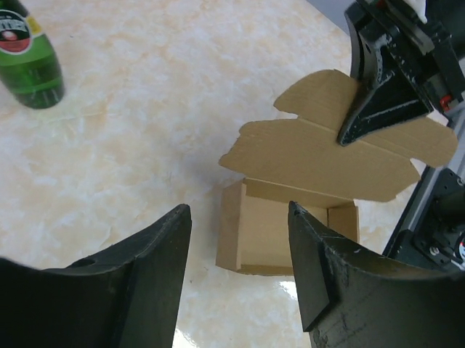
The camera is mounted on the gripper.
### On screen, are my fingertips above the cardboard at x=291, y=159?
no

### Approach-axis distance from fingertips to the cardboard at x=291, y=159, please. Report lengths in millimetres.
117

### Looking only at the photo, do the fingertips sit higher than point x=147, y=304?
yes

